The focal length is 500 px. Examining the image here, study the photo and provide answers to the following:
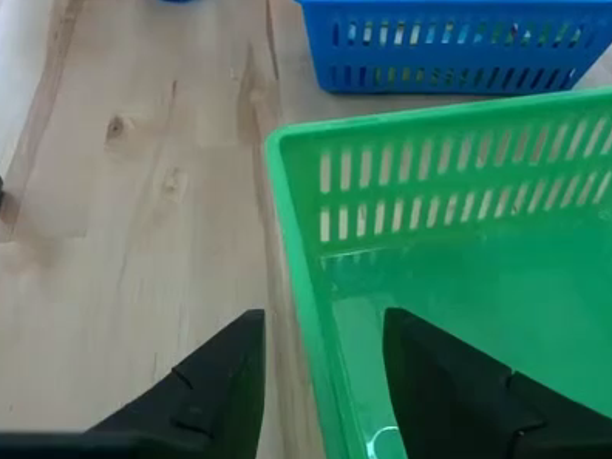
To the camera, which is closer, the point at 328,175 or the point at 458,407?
the point at 458,407

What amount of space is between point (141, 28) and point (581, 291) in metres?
0.266

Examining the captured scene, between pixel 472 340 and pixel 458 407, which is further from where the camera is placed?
pixel 472 340

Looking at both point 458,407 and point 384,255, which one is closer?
point 458,407

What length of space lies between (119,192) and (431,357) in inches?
6.70

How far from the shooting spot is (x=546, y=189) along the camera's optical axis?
0.641ft

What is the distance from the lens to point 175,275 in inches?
7.39

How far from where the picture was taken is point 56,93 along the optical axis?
0.256 meters

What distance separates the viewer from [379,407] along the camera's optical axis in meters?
0.159

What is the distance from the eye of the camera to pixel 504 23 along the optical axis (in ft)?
0.705

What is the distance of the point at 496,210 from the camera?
197 millimetres

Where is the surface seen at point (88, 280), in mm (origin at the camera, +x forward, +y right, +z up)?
(186, -83, -19)

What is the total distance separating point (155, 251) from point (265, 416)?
79 millimetres

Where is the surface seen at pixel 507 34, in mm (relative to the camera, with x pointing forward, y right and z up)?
(220, 86, 83)

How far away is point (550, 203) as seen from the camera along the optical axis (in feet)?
0.658

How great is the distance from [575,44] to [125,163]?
20.5 cm

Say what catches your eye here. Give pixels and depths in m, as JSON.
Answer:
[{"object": "green basket", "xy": [524, 268], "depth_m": 0.192}]

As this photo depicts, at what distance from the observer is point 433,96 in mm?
251
